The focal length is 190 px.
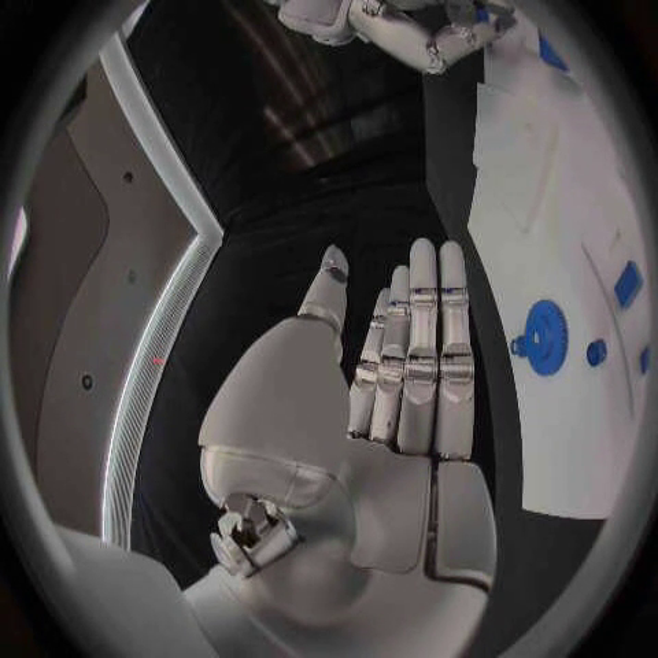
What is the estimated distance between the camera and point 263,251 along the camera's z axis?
3.782 feet

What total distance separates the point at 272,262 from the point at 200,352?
624mm

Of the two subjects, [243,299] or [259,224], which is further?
[259,224]

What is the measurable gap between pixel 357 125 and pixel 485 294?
100.6cm

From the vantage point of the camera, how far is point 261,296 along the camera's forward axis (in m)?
0.984

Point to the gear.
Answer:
(543, 336)

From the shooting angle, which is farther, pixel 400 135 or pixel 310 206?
pixel 310 206

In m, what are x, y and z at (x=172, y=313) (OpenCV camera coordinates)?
(-1.155, -0.100, 1.043)

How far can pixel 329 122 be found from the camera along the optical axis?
78.6 centimetres

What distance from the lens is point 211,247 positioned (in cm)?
132.0

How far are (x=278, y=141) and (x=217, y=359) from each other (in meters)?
1.082

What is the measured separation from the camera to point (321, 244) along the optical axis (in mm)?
1014

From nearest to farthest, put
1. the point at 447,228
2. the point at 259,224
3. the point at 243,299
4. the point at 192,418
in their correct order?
the point at 447,228 → the point at 192,418 → the point at 243,299 → the point at 259,224

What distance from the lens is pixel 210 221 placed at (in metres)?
1.217

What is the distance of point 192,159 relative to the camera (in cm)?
86.7

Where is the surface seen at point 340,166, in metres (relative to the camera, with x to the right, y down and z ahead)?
(0.050, -0.835, 1.010)

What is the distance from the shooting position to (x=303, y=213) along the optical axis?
3.960ft

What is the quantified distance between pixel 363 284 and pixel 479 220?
591 mm
